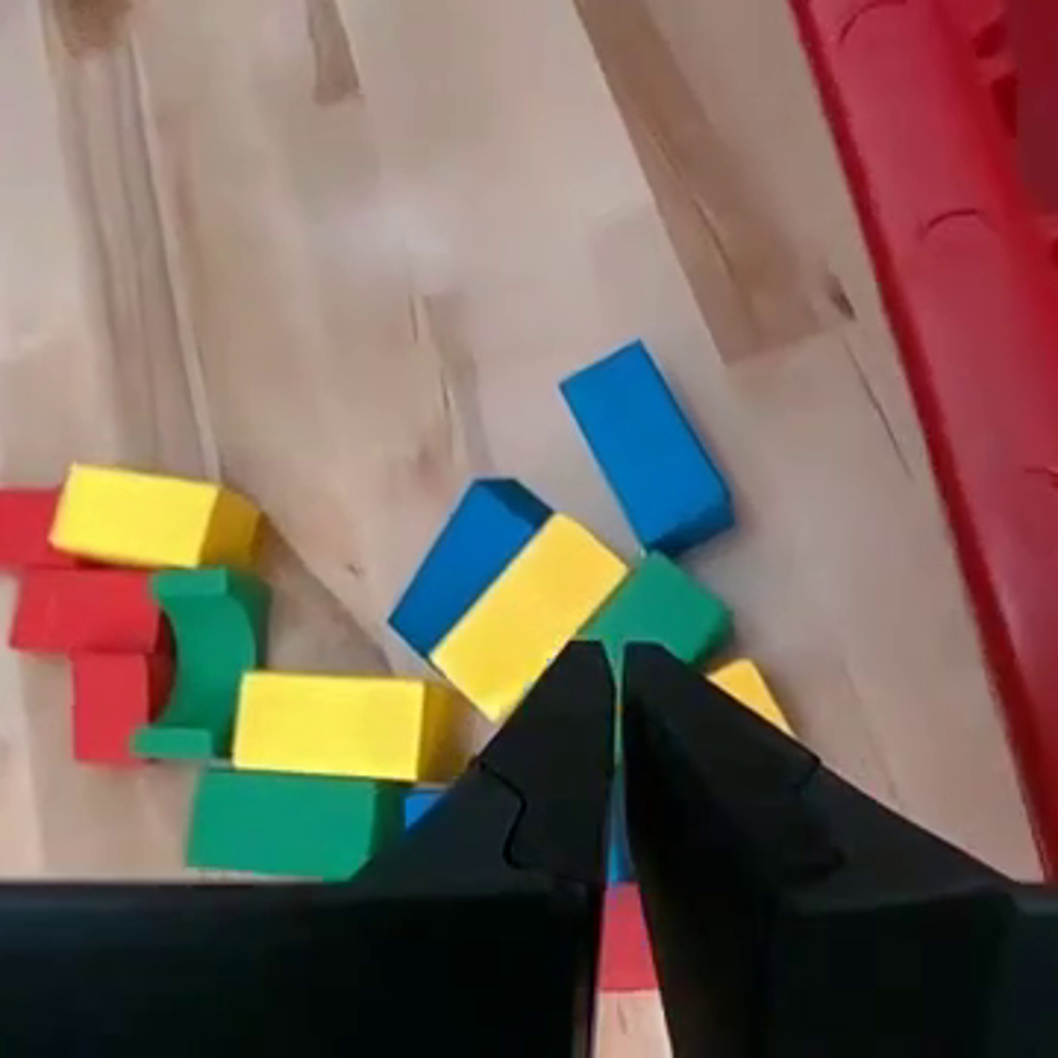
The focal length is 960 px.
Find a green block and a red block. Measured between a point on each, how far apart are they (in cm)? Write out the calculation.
Green block: pixel (216, 601), depth: about 32.4 cm
Red block: pixel (86, 606), depth: about 34.0 cm
Difference in the image plane: about 5.2 cm
Depth difference = 34.0 - 32.4 = 1.6 cm
Total distance = sqrt(difference in the image plane^2 + depth difference^2) = sqrt(5.2^2 + 1.6^2) = 5.4 cm
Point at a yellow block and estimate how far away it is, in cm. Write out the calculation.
Position in the image: (562, 574)
Edges: (462, 691), (595, 541)
Apparent span = sqrt((595 - 462)^2 + (691 - 541)^2) = 200 px
Real span: about 5.9 cm
Depth = focal length * real span / apparent span = 960 * 5.9 / 200 = 28.3 cm
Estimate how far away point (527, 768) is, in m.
0.074
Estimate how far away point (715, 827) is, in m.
0.068
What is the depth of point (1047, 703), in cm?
9.3
